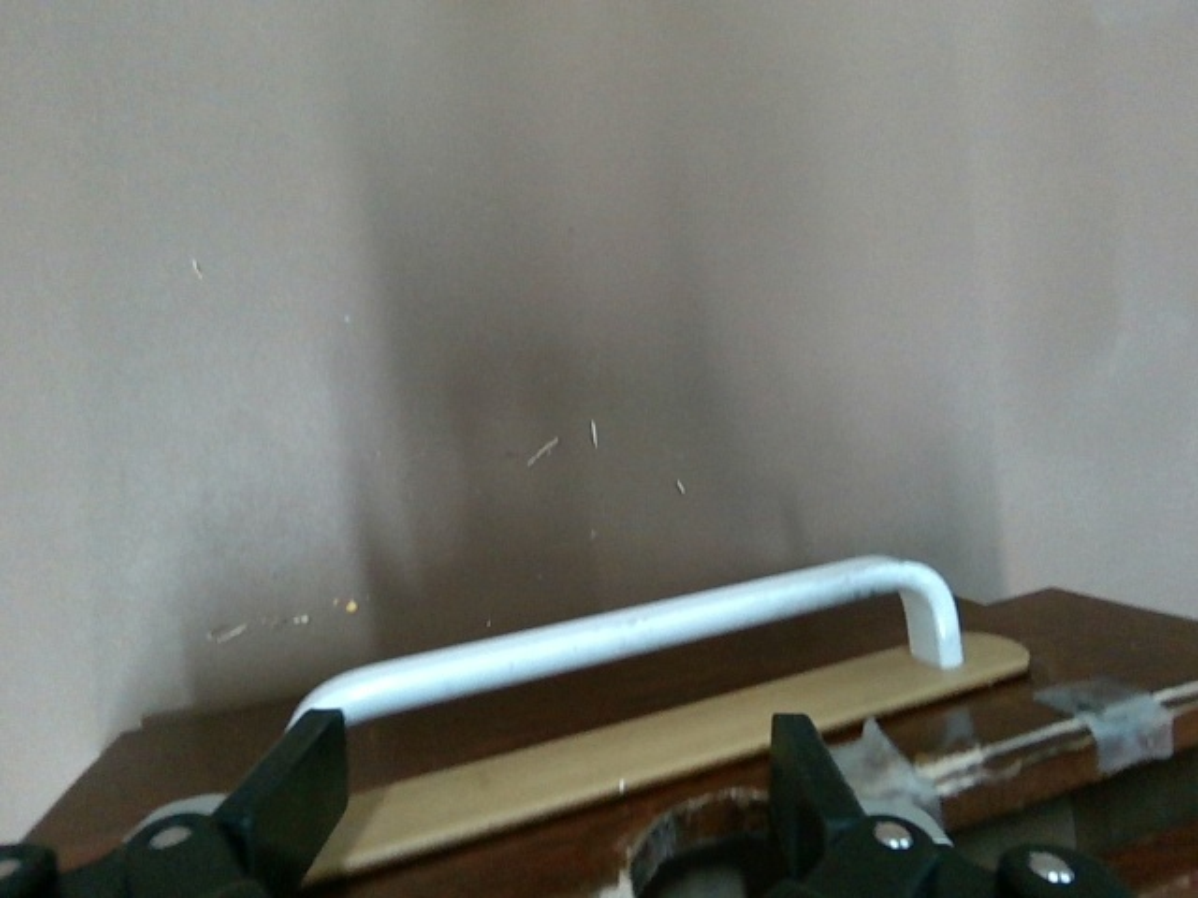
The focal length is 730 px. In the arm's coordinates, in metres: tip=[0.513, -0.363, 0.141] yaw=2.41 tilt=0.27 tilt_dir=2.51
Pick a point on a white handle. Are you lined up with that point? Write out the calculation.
White handle: pixel (637, 627)
Spot straight below the gripper: (488, 584)
Error right in the picture ≈ 0.024 m
Error up in the picture ≈ 0.016 m (as if seen from straight overhead; perspective puts the point's pixel below the landing spot)
Picture right, in the arm's axes = (cos(yaw), sin(yaw)) = (cos(2.41), sin(2.41)) = (-0.744, 0.668)
Picture up, in the arm's axes = (-sin(yaw), cos(yaw)) = (-0.668, -0.744)
Move = error right × picture right + error up × picture up = 0.024 × (-0.744, 0.668) + 0.016 × (-0.668, -0.744) = (-0.029, 0.004) m
New position = tip + move = (0.513, -0.363) + (-0.029, 0.004) = (0.484, -0.359) m
Distance to move = √((-0.029)² + 0.004²) = 0.029 m
Lined up (within 0.02 m)? 0.029 ≥ 0.02, so no
